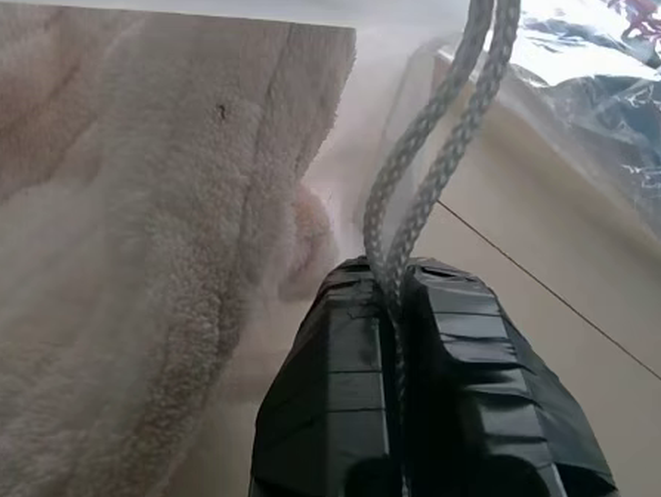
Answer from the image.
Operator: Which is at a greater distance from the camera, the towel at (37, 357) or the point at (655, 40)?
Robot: point at (655, 40)
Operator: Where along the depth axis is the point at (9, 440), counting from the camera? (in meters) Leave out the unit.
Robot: 0.064
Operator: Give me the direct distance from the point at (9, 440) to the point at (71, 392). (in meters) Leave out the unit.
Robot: 0.008
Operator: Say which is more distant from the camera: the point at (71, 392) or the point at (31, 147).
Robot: point at (31, 147)
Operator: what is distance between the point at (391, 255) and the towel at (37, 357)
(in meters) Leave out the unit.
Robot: 0.046
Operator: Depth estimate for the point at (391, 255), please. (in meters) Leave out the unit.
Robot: 0.075
